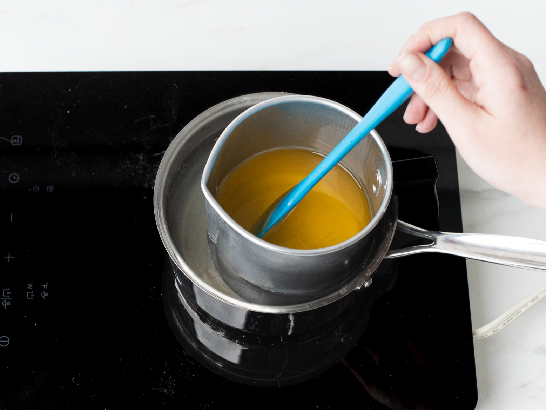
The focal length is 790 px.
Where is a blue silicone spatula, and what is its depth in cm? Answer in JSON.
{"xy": [343, 146], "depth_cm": 44.2}
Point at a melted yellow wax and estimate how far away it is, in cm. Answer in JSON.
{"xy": [309, 214], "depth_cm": 50.1}
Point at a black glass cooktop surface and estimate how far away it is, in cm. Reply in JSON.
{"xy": [114, 257], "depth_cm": 52.6}
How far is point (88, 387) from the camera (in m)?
0.497
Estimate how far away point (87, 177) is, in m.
0.546
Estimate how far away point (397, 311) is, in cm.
51.6
